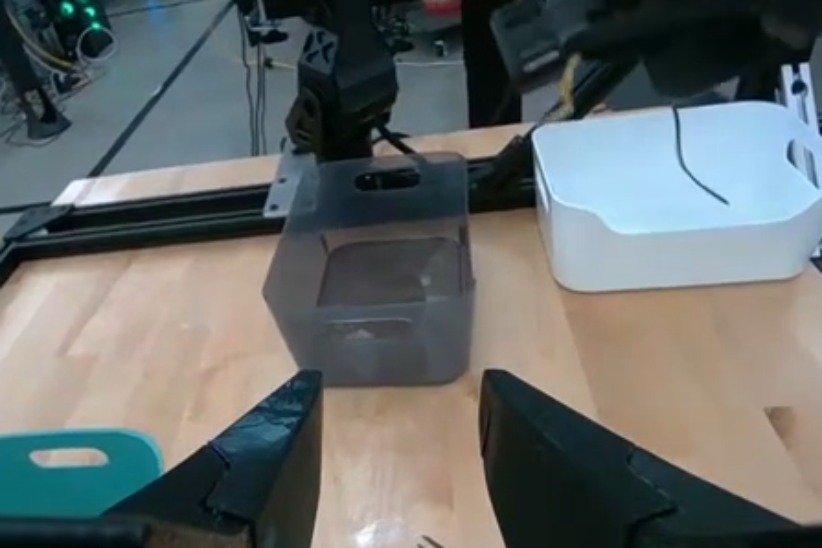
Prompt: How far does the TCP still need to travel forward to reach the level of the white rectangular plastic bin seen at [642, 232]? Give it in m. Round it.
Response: 0.31 meters ahead.

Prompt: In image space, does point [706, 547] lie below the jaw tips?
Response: Yes.

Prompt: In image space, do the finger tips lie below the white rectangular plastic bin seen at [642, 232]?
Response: Yes.

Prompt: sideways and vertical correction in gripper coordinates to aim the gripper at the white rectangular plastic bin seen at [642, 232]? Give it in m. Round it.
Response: Move the gripper 0.20 meters to the right and 0.04 meters down.

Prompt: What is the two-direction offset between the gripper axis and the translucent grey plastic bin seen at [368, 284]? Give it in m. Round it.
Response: The sideways and vertical offset from the gripper's axis to the translucent grey plastic bin seen at [368, 284] is 0.01 meters to the right and 0.11 meters down.

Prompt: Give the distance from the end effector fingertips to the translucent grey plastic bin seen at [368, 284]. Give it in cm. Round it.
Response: It's 41 centimeters.

